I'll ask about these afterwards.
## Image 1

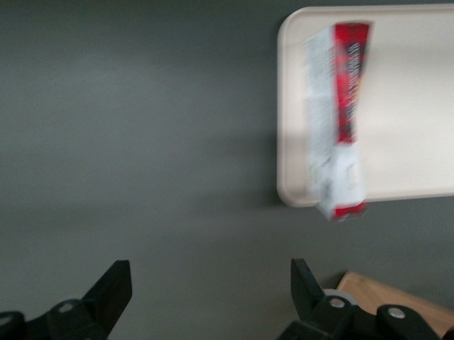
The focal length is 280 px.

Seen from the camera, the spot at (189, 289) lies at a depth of 44.8 centimeters.
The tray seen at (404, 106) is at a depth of 39.6 centimeters.
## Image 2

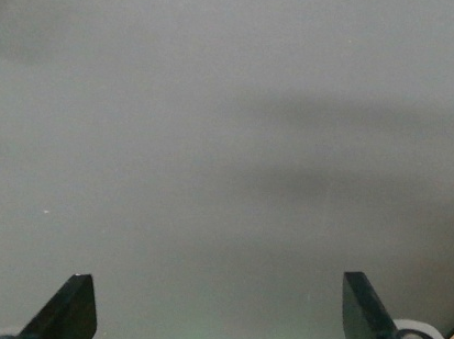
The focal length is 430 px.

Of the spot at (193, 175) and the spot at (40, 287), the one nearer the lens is the spot at (193, 175).
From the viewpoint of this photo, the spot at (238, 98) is 52.1 centimeters away.
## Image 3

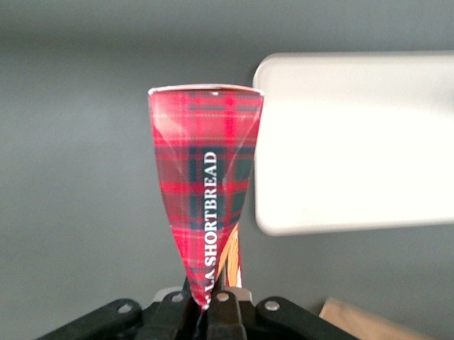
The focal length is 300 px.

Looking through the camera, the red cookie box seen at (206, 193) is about 10.7 centimeters away.
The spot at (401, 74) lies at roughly 47.6 centimeters from the camera.
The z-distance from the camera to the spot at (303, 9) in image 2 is 47.3 centimeters.
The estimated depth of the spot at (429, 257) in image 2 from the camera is 59.3 centimeters.
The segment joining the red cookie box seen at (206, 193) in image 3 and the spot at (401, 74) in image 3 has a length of 49.0 centimeters.
